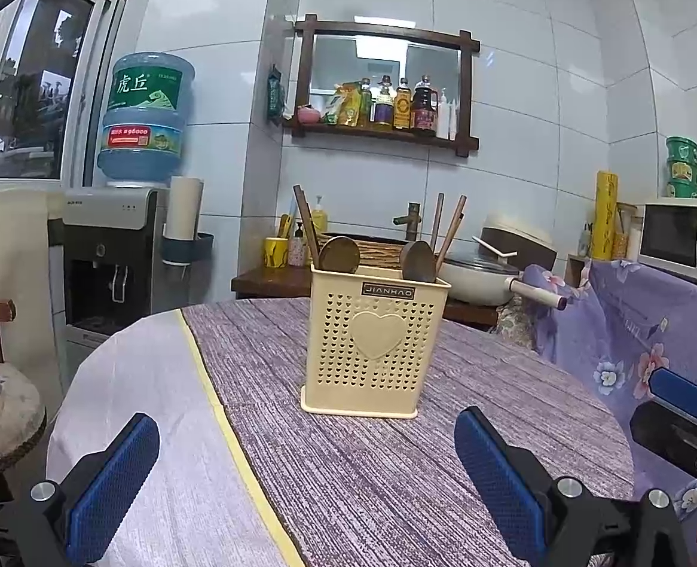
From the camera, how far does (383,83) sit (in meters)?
1.271

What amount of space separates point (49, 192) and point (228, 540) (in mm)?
1030

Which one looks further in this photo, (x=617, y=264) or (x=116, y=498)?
(x=617, y=264)

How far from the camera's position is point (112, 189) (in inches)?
30.80

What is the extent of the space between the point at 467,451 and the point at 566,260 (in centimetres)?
161.3

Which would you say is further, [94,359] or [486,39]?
[486,39]

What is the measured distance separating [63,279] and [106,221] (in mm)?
256

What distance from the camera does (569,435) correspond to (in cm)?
36.4

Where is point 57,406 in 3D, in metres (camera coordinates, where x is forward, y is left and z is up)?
(0.815, 0.883, -0.368)

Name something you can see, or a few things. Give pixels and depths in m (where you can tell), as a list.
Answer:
- purple striped cloth (395,475): 0.283 m
- water dispenser (114,259)
- pale strip (165,375): 0.388 m
- cream perforated utensil holder (374,355): 0.364 m

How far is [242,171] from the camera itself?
1032 millimetres

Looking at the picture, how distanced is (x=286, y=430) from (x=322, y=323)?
11.0 cm

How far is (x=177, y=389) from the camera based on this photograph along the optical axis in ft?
1.196

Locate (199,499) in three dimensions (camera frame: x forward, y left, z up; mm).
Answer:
(216, 105, -156)

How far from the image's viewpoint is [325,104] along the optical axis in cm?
135.3

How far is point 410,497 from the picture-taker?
256mm

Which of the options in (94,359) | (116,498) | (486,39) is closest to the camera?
(116,498)

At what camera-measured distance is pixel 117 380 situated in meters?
0.353
